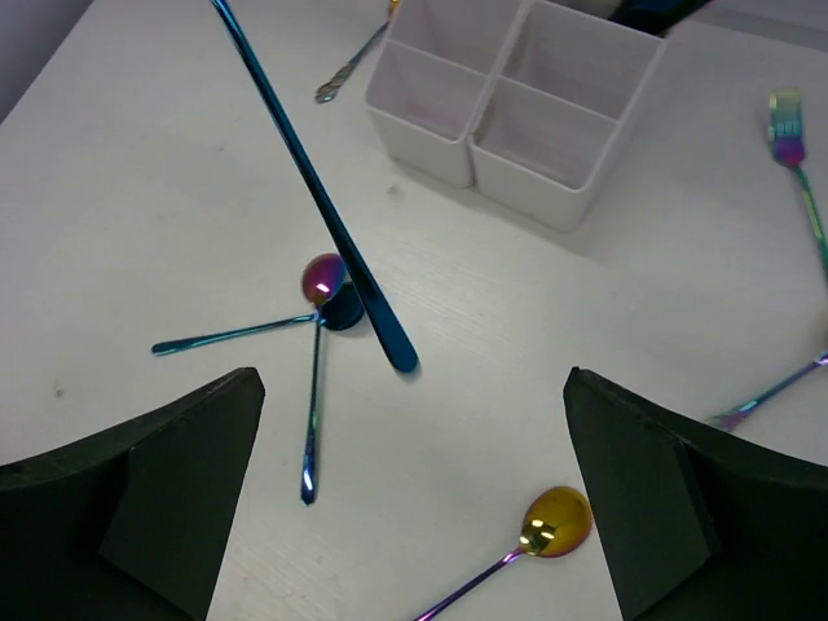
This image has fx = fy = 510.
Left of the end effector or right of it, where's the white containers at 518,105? right
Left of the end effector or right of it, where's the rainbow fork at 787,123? right
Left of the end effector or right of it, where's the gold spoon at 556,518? right
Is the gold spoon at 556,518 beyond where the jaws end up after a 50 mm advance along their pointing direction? No
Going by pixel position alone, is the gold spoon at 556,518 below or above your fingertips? Below
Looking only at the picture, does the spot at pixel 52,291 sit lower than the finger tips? No
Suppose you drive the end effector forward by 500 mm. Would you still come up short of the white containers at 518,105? No
